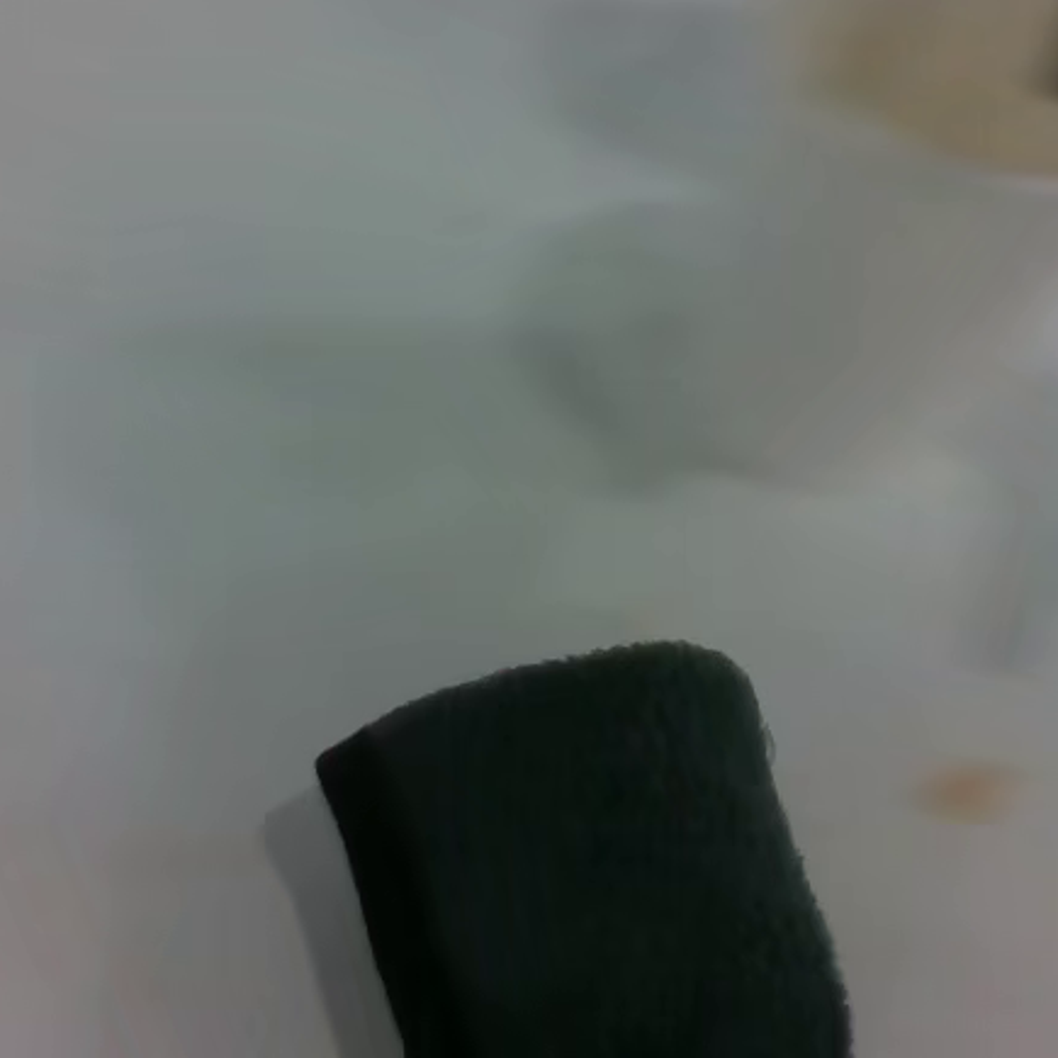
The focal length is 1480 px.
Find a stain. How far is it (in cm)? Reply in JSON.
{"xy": [974, 791], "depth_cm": 24.3}
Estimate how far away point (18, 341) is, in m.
0.279
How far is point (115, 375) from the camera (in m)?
0.276
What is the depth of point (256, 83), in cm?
33.0
